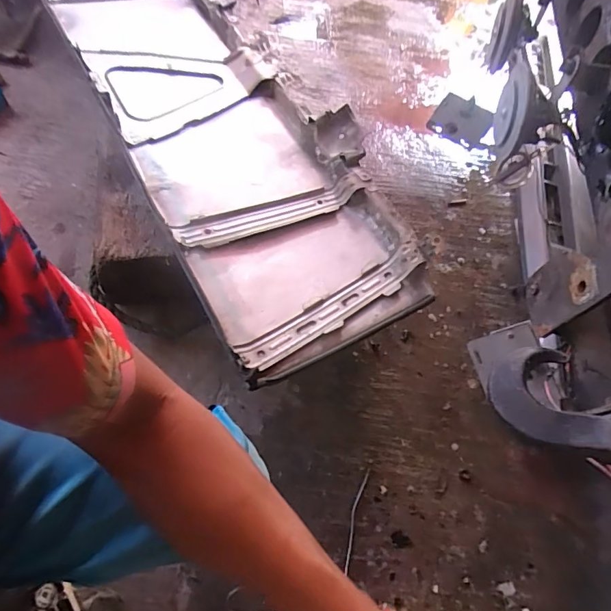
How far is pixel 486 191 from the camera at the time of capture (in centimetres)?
115.0

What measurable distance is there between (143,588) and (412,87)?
1386mm

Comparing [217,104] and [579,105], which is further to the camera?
[217,104]

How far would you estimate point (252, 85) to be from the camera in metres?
0.964

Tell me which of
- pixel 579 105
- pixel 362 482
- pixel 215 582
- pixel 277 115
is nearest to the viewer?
pixel 579 105

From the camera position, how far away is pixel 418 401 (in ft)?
2.753

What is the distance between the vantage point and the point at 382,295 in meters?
0.743

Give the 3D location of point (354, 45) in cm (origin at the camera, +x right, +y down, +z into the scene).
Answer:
(16.5, -87.6, 145.3)

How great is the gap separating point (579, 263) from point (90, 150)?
104.3cm

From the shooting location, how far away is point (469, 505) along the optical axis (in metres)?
0.760

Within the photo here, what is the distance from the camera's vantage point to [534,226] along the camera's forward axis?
42.85 inches

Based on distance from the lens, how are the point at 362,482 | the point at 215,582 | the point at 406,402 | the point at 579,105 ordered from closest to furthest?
the point at 579,105, the point at 215,582, the point at 362,482, the point at 406,402

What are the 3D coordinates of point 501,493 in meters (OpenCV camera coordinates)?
(0.331, 0.317, 0.779)

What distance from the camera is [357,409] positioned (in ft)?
2.669

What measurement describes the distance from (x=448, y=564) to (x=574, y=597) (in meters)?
0.202

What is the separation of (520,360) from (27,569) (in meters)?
0.466

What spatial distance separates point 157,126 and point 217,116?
195mm

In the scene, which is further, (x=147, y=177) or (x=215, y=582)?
(x=147, y=177)

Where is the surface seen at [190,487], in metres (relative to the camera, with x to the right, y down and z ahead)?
(-0.086, 0.135, 0.330)

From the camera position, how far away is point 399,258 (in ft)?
2.541

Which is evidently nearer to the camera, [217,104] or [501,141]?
[501,141]

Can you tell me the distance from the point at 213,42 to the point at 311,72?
0.376m

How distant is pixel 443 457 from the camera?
794mm
